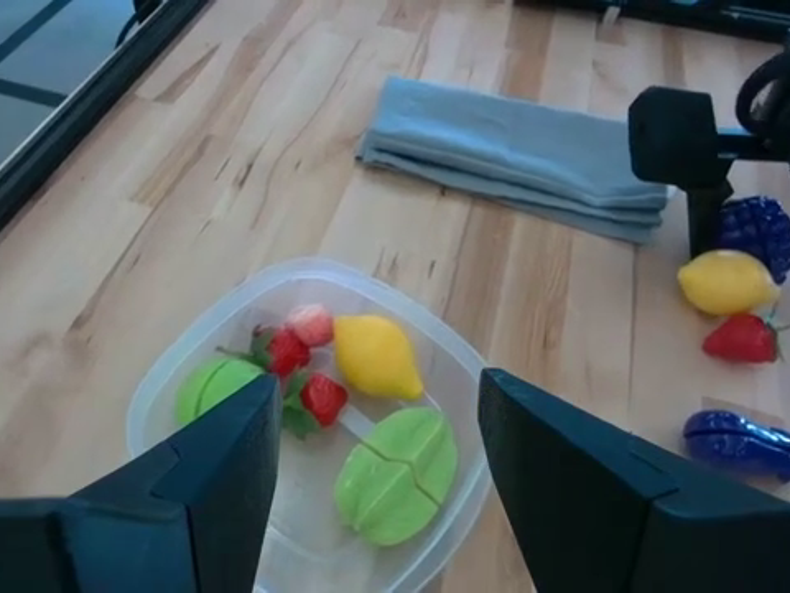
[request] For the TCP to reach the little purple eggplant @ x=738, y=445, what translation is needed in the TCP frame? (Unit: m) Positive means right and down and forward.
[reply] [+0.209, +0.113, +0.143]
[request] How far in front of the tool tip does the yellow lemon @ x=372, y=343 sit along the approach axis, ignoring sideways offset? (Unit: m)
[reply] 0.172
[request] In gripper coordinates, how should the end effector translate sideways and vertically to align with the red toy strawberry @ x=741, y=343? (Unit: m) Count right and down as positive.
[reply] [+0.244, +0.079]
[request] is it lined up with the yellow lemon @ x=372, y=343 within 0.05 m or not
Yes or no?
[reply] No
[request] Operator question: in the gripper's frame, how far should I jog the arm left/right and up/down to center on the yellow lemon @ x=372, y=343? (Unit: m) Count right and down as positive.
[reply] [+0.014, +0.066]
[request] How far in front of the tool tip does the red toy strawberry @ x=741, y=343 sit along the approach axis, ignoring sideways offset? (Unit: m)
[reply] 0.201
